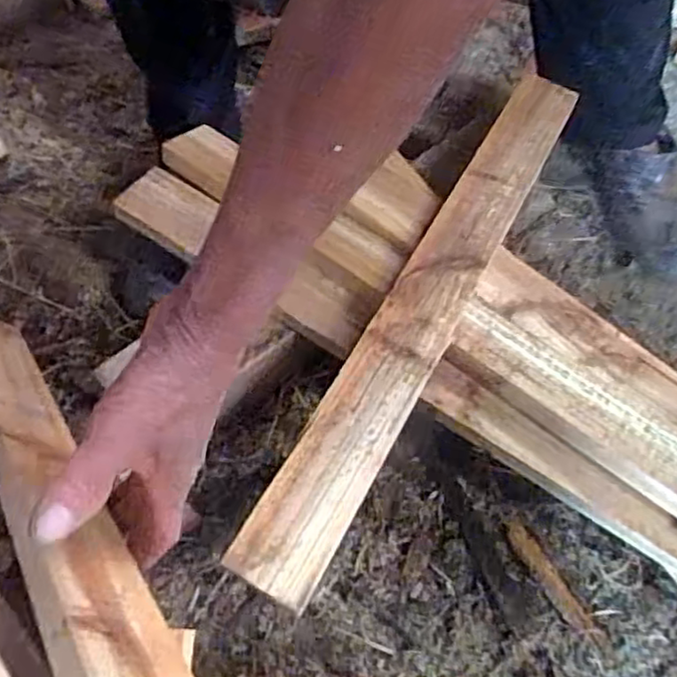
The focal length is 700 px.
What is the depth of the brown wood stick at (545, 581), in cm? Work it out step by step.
Endpoints: (506, 520), (586, 632)
Real size ≈ 9.9 cm
Size in pixels = √((586 − 506)² + (632 − 520)²) = 138 px
Depth = focal length × real size ÷ size in pixels = 700 × 9.9 ÷ 138 = 50.2 cm
